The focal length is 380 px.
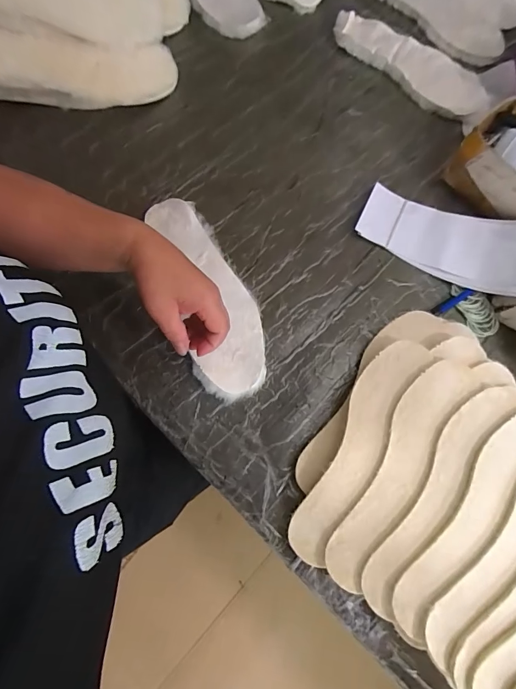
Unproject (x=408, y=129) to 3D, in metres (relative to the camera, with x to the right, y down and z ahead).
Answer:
(0.239, -0.340, 0.601)

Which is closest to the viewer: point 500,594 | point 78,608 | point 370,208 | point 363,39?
point 78,608

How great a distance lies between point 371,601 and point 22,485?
334 mm

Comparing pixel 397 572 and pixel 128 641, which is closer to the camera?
pixel 397 572

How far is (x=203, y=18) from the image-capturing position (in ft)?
1.972

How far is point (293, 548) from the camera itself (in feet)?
1.331

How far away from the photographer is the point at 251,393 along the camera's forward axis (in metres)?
0.456

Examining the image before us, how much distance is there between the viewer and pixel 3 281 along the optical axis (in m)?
0.287

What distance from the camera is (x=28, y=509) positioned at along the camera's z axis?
235 mm

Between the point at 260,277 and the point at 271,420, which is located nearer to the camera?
the point at 271,420

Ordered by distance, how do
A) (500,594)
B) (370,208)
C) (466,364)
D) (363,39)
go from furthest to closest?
(363,39), (370,208), (466,364), (500,594)

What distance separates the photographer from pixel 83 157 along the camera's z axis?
535 mm

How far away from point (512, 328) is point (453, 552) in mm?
295

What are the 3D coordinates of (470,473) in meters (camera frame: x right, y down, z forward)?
(0.222, 0.135, 0.397)

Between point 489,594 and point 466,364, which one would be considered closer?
point 489,594

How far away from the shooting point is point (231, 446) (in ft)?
1.448

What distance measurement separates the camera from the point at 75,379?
314mm

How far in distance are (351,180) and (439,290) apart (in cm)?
20.7

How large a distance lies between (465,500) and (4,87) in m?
0.732

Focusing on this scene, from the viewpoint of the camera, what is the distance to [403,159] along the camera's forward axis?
0.577 m

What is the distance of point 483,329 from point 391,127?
347 millimetres

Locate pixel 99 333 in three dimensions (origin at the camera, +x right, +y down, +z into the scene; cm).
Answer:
(-19.2, -1.3, 46.0)

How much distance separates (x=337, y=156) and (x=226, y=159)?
0.167 m
